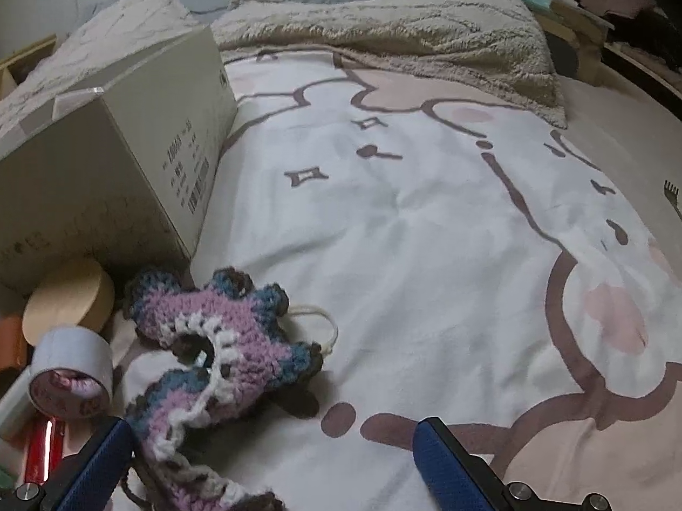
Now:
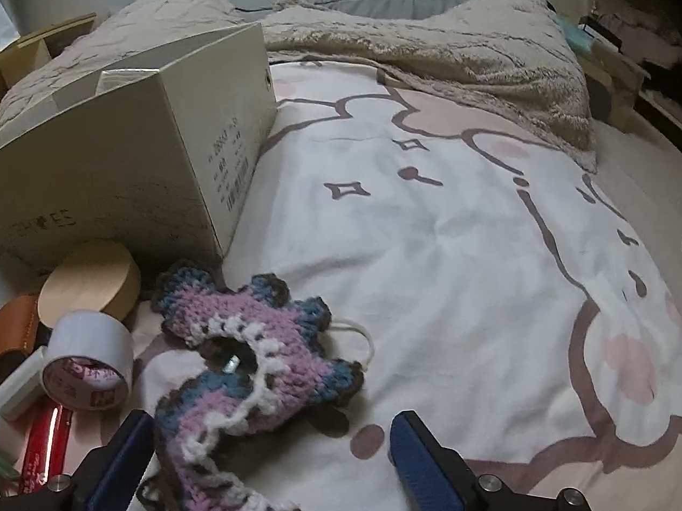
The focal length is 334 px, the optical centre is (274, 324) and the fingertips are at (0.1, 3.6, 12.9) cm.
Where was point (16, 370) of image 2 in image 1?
[9, 390]
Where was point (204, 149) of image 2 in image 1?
[157, 157]
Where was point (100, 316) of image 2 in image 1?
[76, 329]
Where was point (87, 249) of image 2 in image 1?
[63, 268]
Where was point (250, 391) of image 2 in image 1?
[207, 383]
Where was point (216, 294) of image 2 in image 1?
[181, 294]
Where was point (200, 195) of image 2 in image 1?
[158, 202]
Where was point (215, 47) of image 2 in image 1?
[159, 58]
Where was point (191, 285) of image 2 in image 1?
[157, 289]
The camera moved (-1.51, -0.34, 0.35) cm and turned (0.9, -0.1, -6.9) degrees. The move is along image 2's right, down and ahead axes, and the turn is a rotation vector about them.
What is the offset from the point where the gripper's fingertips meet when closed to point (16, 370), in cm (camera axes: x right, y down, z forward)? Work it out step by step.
Match in image 1: (9, 390)
Lens distortion: too large to triangulate
Depth by eye ≈ 13.6 cm
Right of the camera ≈ -13.6 cm
Down from the camera ≈ 2.4 cm
Offset = (right, down, depth) − fingertips = (-13.6, 2.4, 13.6) − (0.1, 3.6, 12.9) = (-13.7, -1.2, 0.7) cm
Would closing now pinch that exact spot? no
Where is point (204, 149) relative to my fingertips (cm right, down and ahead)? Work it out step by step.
Match in image 1: (157, 157)
Lens distortion: too large to triangulate
Depth by eye ≈ 15.4 cm
Right of the camera ≈ -3.6 cm
Down from the camera ≈ -9.2 cm
Offset = (right, down, depth) − fingertips = (-3.6, -9.2, 15.4) − (0.1, 3.6, 12.9) = (-3.7, -12.8, 2.5) cm
Would closing now pinch that exact spot? no
